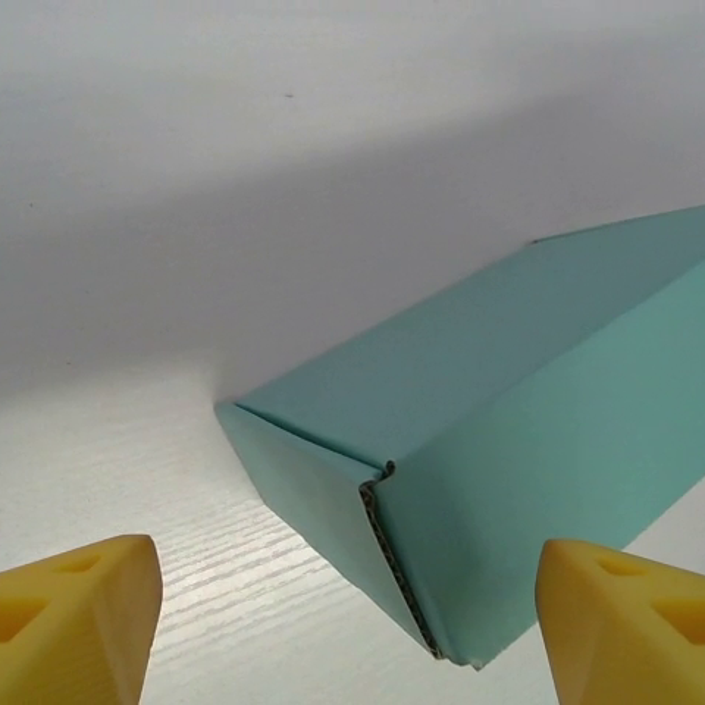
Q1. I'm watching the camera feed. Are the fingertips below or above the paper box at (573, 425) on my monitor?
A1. The fingertips appear below the paper box at (573, 425) in the camera image.

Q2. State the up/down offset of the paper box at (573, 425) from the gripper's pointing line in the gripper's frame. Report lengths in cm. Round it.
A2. About 1 centimeter up.

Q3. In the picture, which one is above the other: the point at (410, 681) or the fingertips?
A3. In the picture, the fingertips are above the point at (410, 681).

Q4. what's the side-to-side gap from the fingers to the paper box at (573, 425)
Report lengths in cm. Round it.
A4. Probably 4 centimeters to the right.

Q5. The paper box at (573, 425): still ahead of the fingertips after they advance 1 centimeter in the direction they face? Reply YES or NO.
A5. YES

